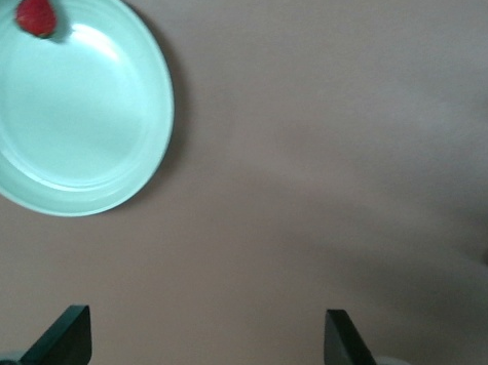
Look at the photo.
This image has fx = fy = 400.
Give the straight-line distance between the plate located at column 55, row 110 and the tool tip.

about 0.270 m

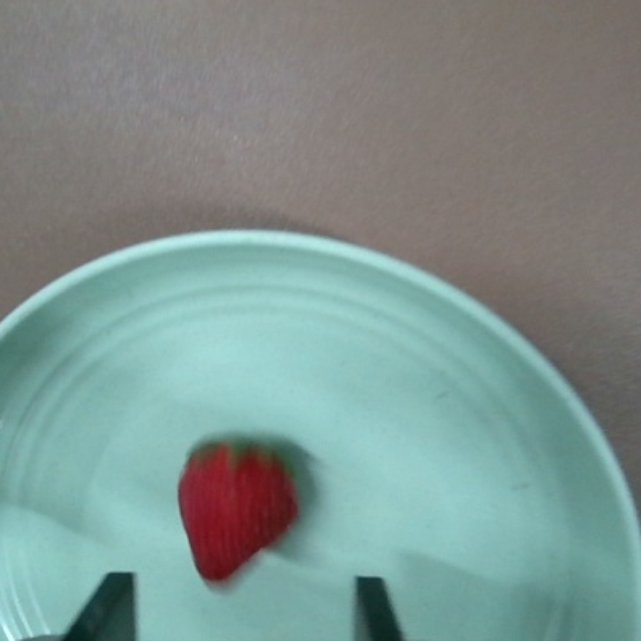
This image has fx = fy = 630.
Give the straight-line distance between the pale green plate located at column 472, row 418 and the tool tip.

about 0.082 m

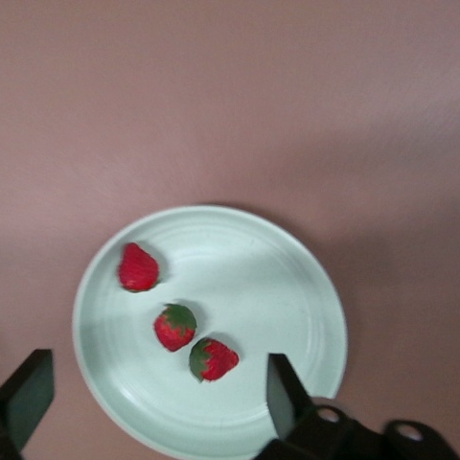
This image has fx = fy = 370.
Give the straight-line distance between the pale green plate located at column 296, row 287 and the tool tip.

about 0.142 m

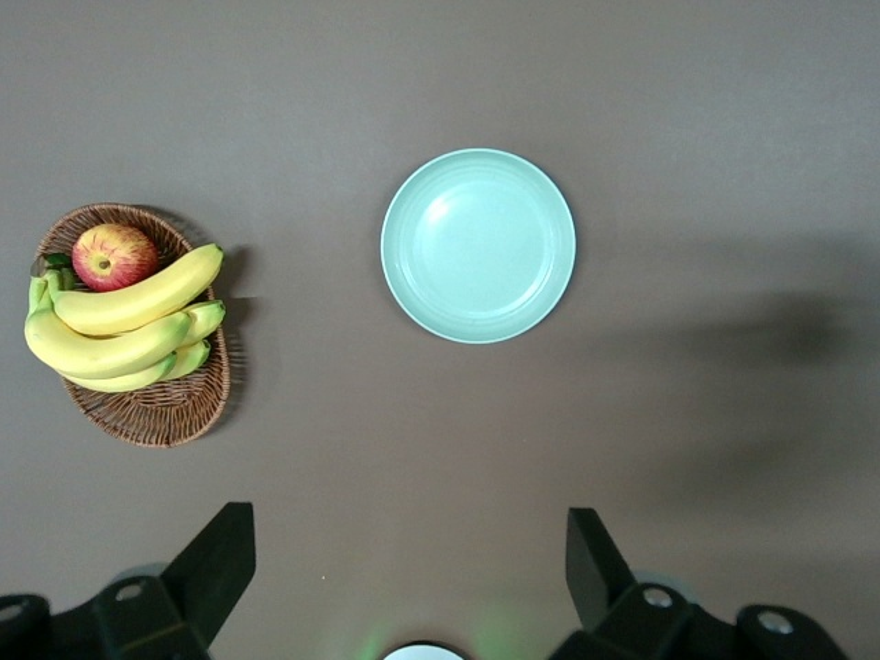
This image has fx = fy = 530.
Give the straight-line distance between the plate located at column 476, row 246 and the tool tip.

about 0.434 m

